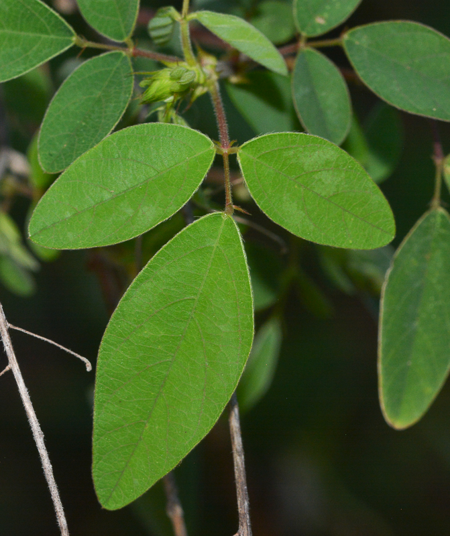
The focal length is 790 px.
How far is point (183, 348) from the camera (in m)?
0.119
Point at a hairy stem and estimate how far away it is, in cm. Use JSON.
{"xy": [222, 142], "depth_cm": 12.9}
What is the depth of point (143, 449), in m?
0.117
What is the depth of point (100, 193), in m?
0.121
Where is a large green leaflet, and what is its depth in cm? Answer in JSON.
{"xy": [171, 358], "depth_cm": 11.9}
